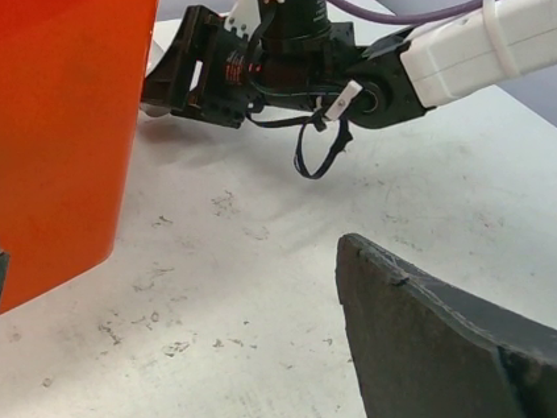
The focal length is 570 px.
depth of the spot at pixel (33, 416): 38.5 centimeters
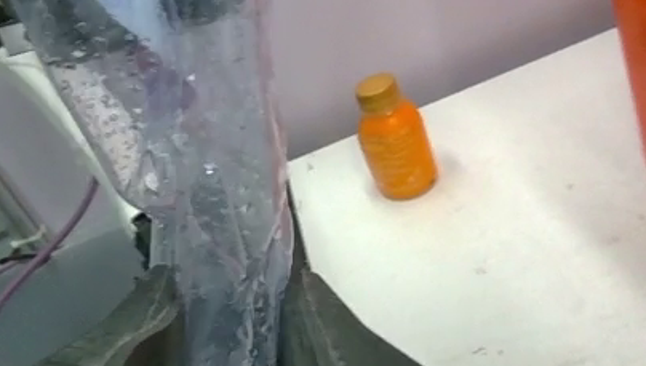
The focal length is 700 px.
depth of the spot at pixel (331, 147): 82.9 centimeters
